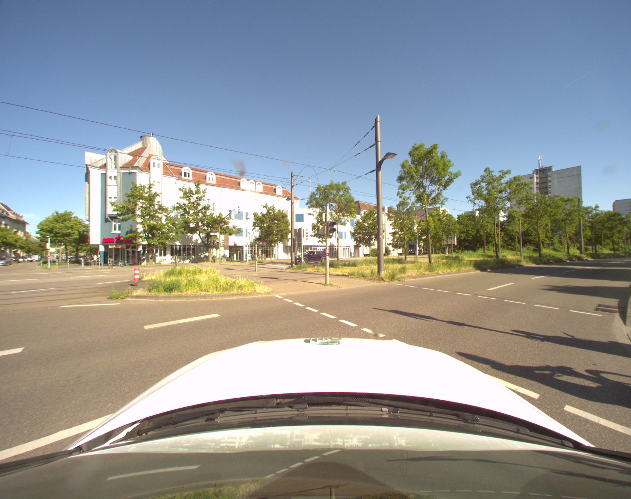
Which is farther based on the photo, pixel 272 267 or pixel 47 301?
pixel 272 267

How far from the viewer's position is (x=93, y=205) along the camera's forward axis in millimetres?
33270

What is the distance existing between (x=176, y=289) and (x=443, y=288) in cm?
976

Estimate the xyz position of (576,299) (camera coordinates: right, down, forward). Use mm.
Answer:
(8002, 1590, 7370)

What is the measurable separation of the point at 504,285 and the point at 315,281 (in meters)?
8.25

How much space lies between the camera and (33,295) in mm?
8533

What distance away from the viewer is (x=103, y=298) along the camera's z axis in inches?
299

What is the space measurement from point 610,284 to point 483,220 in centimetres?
3390

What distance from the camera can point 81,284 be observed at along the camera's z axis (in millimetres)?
11584

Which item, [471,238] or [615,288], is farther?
[471,238]

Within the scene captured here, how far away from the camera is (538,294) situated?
824 centimetres

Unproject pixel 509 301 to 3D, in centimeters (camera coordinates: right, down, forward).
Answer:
(562, 157, 701)

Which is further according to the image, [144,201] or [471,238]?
[471,238]

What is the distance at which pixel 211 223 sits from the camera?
118 feet

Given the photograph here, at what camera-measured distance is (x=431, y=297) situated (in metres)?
7.66

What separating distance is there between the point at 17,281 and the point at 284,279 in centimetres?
1509

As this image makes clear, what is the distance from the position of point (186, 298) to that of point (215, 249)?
3849 centimetres

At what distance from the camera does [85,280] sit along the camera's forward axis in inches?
522

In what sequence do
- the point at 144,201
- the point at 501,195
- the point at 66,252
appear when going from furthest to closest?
1. the point at 66,252
2. the point at 144,201
3. the point at 501,195

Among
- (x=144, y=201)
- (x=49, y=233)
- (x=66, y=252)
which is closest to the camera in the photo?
(x=144, y=201)

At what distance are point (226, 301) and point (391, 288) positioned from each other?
6043 millimetres

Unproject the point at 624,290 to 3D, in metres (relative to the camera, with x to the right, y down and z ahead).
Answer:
(11.48, 1.58, 8.90)

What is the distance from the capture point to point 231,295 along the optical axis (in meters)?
7.78
